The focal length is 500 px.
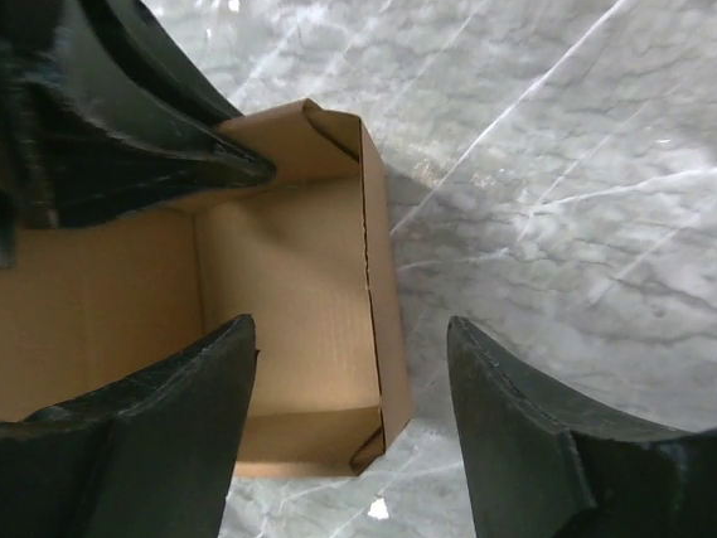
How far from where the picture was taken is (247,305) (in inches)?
9.24

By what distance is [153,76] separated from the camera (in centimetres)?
13.7

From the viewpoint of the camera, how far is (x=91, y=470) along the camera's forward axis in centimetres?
6.4

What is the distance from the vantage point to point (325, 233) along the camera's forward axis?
0.22 m

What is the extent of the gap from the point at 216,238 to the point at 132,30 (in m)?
0.12

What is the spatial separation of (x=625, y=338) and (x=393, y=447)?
10.1 centimetres

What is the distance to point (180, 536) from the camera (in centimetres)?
9.4

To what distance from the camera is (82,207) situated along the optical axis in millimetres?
162

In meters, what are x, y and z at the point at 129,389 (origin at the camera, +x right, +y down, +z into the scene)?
(-0.042, 0.022, 0.090)

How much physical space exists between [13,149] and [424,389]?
0.16 meters

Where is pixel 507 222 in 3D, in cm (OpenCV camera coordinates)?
(5.9, -1.8, 19.4)

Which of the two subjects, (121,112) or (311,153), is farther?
(311,153)

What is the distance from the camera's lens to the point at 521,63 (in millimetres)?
194

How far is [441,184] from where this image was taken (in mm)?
204

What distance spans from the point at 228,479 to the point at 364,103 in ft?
0.52

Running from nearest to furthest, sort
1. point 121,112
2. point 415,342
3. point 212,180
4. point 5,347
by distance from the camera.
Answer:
point 121,112 → point 5,347 → point 212,180 → point 415,342

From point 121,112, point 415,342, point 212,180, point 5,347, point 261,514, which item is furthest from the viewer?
point 261,514

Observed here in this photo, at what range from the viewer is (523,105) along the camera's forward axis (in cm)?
19.3

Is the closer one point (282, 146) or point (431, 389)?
point (282, 146)

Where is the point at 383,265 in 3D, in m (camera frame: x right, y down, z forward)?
(0.009, -0.001, 0.183)

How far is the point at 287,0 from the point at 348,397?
18.5cm

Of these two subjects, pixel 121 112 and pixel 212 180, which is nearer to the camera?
pixel 121 112

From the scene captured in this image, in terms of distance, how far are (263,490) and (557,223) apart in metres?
0.17
